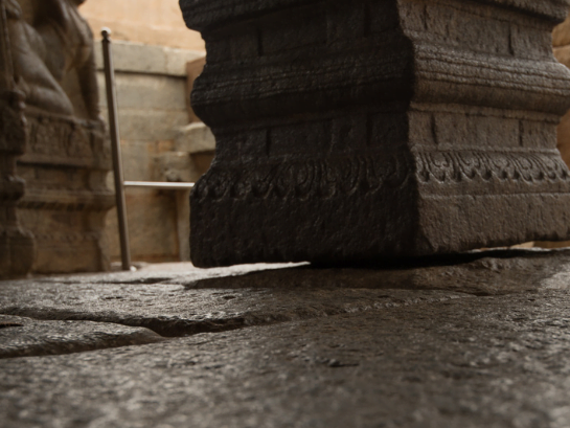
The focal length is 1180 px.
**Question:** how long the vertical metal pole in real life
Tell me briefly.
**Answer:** Around 3 ft long.

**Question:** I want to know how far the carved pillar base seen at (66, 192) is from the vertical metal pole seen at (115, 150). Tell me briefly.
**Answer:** Roughly 2 ft.

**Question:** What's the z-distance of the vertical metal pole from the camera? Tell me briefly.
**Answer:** That's 15 ft.

